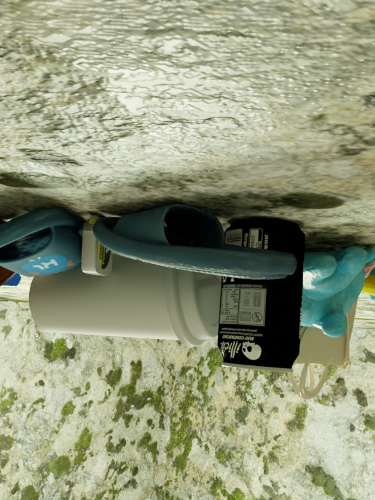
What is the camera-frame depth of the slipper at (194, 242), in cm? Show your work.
Opposite edges: (93, 225), (297, 262)
Physical size parallel to the image plane ≈ 19.6 cm
Apparent size = sqrt((297 - 93)^2 + (262 - 225)^2) = 207 px
Focal length ≈ 640 px
Distance from the camera = focal length * physical size / apparent size = 640 * 19.6 / 207 = 60.6 cm
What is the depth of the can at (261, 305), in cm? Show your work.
Opposite edges: (267, 217), (257, 369)
Physical size parallel to the image plane ≈ 15.3 cm
Apparent size = sqrt((267 - 257)^2 + (369 - 217)^2) = 152 px
Distance from the camera = focal length * physical size / apparent size = 640 * 15.3 / 152 = 64.4 cm
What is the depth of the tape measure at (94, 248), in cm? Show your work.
Opposite edges: (96, 215), (96, 275)
Physical size parallel to the image plane ≈ 6.6 cm
Apparent size = 275 - 215 = 60 px
Distance from the camera = focal length * physical size / apparent size = 640 * 6.6 / 60 = 70.4 cm
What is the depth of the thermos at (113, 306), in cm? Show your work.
Opposite edges: (29, 289), (218, 308)
Physical size parallel to the image plane ≈ 23.0 cm
Apparent size = sqrt((218 - 29)^2 + (308 - 289)^2) = 190 px
Distance from the camera = focal length * physical size / apparent size = 640 * 23.0 / 190 = 77.5 cm
